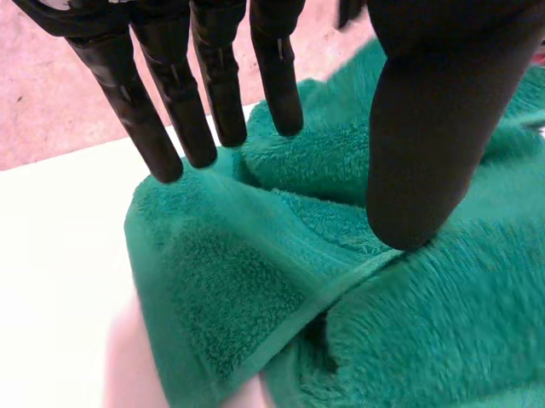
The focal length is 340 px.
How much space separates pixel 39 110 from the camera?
21.13 inches

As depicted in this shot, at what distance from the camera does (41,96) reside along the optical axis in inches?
20.92

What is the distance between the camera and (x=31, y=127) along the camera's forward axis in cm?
53.9

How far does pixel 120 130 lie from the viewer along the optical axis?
606mm

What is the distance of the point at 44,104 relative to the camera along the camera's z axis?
1.763 ft

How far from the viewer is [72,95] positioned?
55.3 cm

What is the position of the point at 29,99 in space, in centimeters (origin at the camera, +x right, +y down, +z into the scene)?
(-38.6, -17.1, 52.5)

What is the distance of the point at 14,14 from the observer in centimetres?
48.4

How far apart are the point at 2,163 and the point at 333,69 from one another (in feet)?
2.276

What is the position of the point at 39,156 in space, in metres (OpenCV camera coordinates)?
(-0.393, -0.085, 0.558)

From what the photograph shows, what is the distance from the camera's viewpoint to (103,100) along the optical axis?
1.899ft

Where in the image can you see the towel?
[255, 290]
